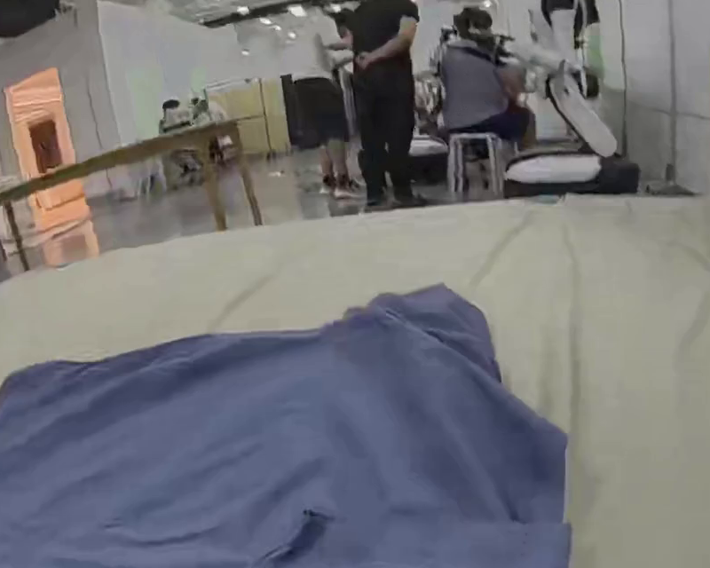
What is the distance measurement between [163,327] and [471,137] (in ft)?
9.03

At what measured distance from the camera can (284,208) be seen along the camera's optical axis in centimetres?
415.7

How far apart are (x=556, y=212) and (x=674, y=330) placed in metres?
0.56

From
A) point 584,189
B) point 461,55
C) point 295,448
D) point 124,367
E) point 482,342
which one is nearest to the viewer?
point 295,448

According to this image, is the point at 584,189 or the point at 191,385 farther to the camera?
the point at 584,189

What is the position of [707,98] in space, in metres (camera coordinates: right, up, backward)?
(2.031, 1.212, -2.410)

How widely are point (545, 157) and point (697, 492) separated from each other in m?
2.50

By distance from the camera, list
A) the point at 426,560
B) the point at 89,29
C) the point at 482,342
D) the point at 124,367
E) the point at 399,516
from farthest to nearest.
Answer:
the point at 89,29
the point at 124,367
the point at 482,342
the point at 399,516
the point at 426,560

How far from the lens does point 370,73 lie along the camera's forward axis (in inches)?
114.23

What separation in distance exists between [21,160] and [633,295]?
8.58 m

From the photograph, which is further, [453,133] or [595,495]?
[453,133]

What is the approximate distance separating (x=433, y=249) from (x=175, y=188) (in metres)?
6.71

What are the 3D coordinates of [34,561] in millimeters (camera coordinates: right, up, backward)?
(-243, -188, -283)

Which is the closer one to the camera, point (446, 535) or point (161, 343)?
point (446, 535)

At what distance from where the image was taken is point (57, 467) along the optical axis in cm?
38.7

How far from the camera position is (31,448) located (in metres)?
0.42

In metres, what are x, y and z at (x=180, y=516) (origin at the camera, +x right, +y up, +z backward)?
(-0.126, -0.158, -0.314)

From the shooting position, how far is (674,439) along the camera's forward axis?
1.018ft

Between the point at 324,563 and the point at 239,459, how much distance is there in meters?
0.13

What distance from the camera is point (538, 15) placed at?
2.26m

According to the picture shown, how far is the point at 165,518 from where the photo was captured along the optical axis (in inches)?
12.38

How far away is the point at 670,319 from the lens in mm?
480

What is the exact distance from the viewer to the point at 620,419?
344 mm
